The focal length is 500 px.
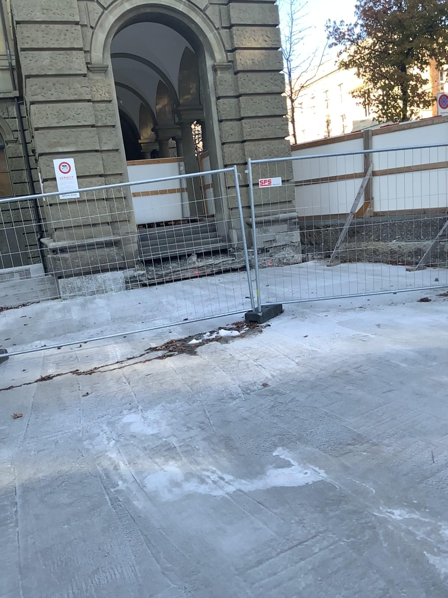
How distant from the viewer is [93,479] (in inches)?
119

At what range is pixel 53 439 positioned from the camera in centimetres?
368

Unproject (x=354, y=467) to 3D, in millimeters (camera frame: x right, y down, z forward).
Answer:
(728, 965, 2740)

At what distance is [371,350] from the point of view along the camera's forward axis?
4559 mm

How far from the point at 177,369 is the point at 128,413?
3.40 ft

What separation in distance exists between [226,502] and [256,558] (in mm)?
455

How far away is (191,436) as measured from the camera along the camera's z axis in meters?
3.41

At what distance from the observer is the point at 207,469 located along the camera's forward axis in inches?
116

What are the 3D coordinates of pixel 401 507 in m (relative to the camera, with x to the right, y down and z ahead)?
(0.85, 1.02, 2.35)

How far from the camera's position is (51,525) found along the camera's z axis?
8.60ft

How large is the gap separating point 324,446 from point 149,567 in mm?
1280

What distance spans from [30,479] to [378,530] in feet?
7.00

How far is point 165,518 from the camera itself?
2533 mm

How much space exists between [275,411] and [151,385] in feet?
4.57

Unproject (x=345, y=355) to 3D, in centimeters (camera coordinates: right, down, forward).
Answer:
(112, 57, 453)

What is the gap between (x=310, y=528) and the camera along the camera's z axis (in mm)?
2307

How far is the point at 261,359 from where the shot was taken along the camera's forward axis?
477cm
